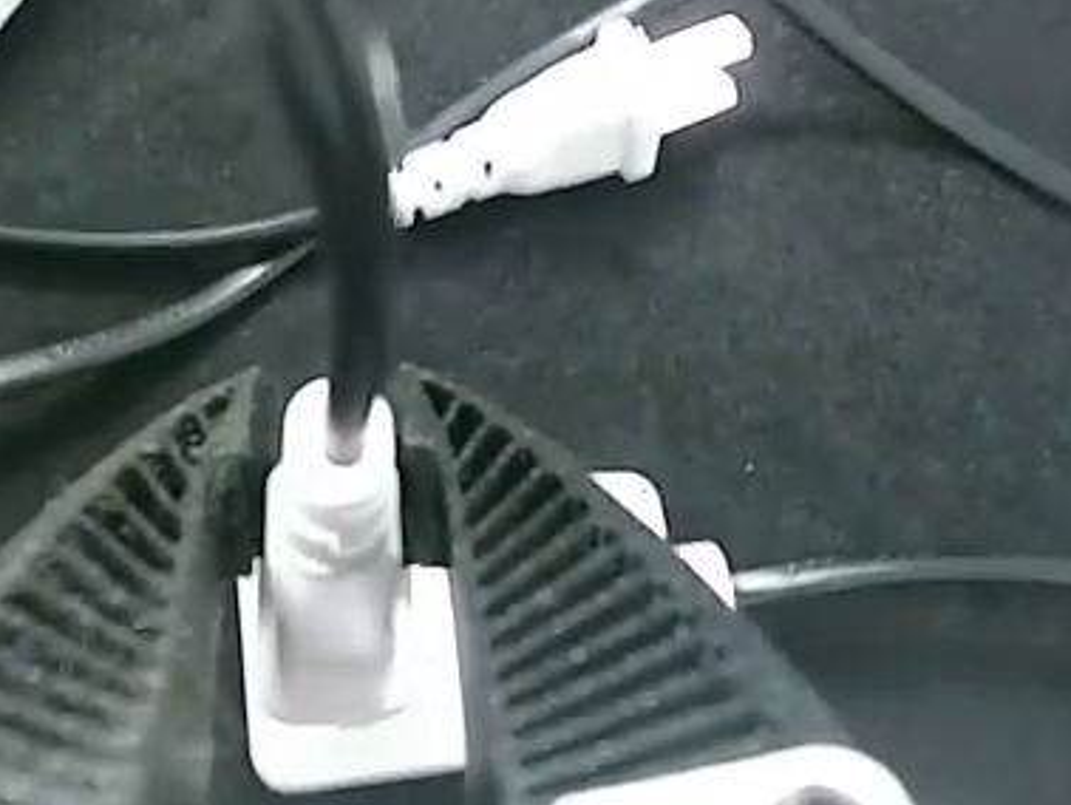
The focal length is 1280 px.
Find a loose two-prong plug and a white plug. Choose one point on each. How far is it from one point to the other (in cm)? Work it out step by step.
Loose two-prong plug: pixel (570, 123), depth ≈ 17.0 cm
White plug: pixel (327, 534), depth ≈ 11.3 cm
Gap in the image plane ≈ 5.0 cm
Depth gap = 17.0 - 11.3 = 5.7 cm
Straight-line distance = √(gap in the image plane² + depth gap²) = √(5.0² + 5.7²) = 7.6 cm
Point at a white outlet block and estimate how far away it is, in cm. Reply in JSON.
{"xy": [358, 718], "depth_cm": 12.7}
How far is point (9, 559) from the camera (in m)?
0.10
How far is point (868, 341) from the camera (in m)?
0.18
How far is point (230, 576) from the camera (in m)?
0.11
